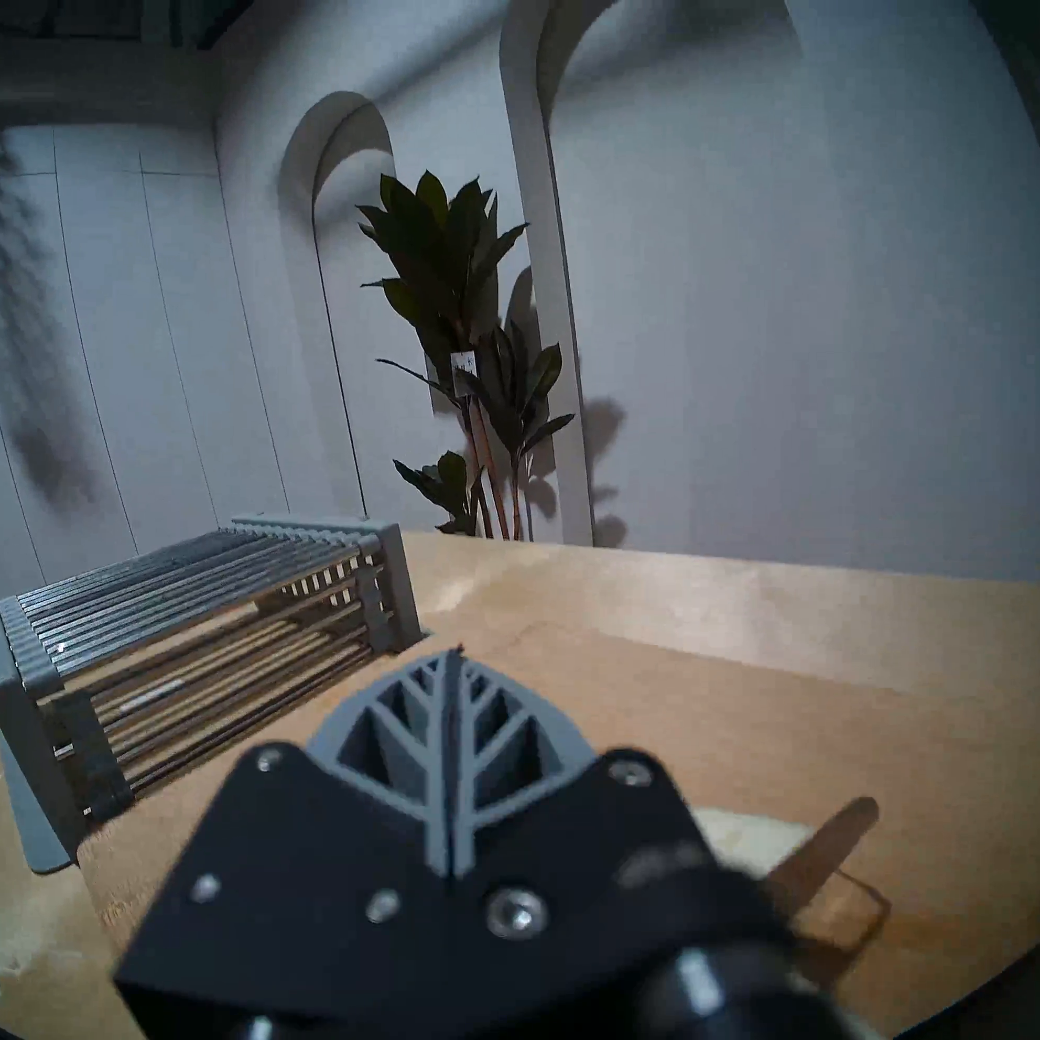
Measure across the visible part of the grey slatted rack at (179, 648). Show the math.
True size ≈ 22.5 cm
Edge pixels: (3, 737), (414, 605)
Apparent size = √((414 − 3)² + (737 − 605)²) = 432 px
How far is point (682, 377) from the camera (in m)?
1.42
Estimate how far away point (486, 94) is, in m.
1.35
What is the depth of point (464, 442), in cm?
179.8
